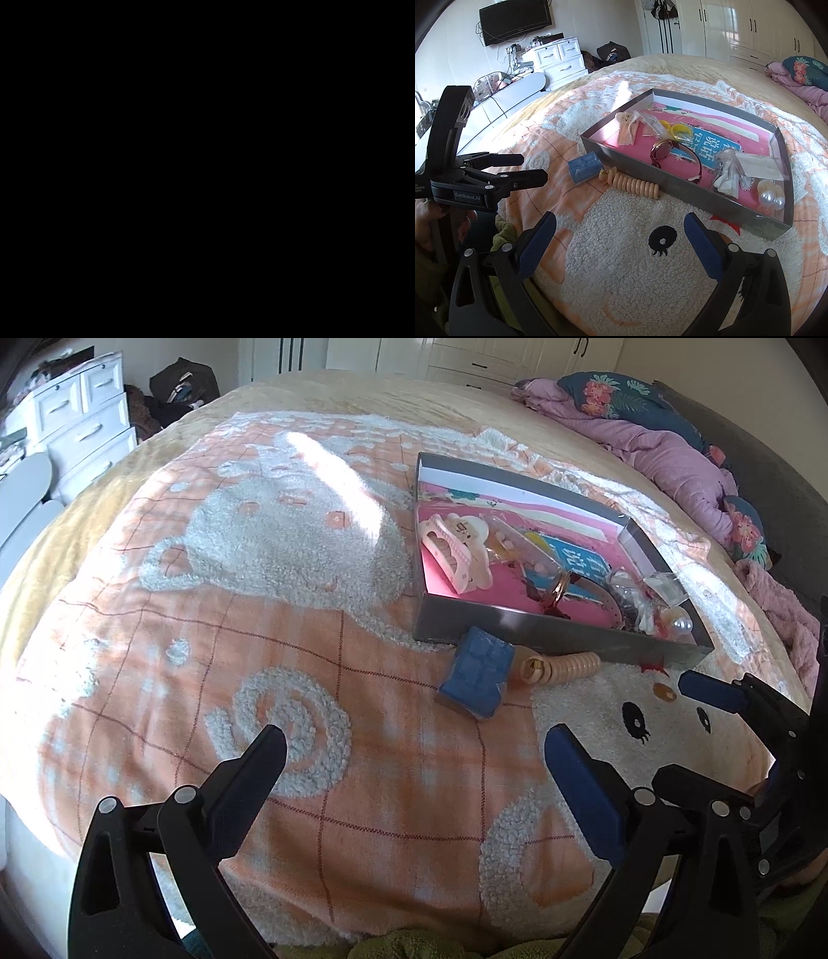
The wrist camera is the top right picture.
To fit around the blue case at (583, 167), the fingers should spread 4 cm.
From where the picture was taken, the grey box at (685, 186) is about 15 cm away.
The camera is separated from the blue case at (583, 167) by 20 cm.
